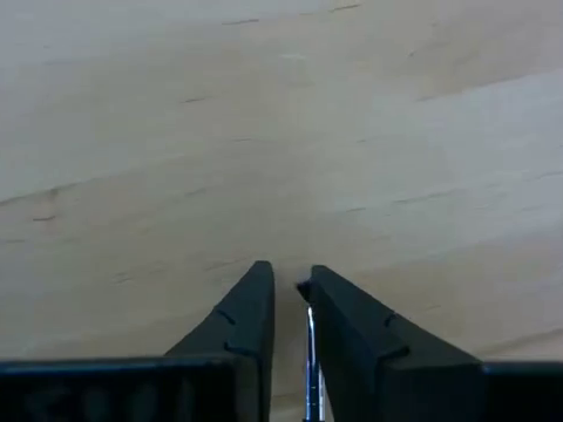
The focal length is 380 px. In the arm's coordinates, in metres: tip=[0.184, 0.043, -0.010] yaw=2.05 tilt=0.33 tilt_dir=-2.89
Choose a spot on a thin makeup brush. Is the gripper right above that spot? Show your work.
Thin makeup brush: at (309, 344)
Going straight down, the gripper lands at: (297, 280)
Gap right in the picture ≈ 0.002 m
Gap up in the picture ≈ -0.016 m
Picture right, in the arm's axes = (cos(yaw), sin(yaw)) = (cos(2.05), sin(2.05)) = (-0.461, 0.887)
Picture up, in the arm's axes = (-sin(yaw), cos(yaw)) = (-0.887, -0.461)
Move = gap right × picture right + gap up × picture up = 0.002 × (-0.461, 0.887) + (-0.016) × (-0.887, -0.461) = (0.013, 0.009) m
Target = tip + move = (0.184, 0.043) + (0.013, 0.009) = (0.197, 0.052) m
Distance to move = √(0.013² + 0.009²) = 0.016 m
Lined up (within 0.02 m)? 0.016 < 0.02, so yes
